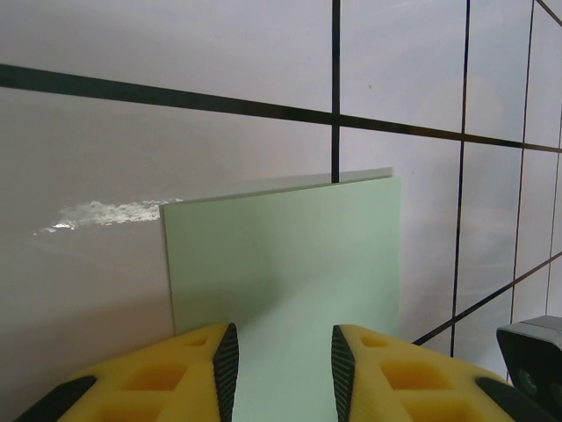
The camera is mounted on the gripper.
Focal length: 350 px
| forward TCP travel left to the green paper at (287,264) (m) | 0.021 |
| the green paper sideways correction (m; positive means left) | -0.001 |
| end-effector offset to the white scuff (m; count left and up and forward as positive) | (0.040, 0.040, -0.004) |
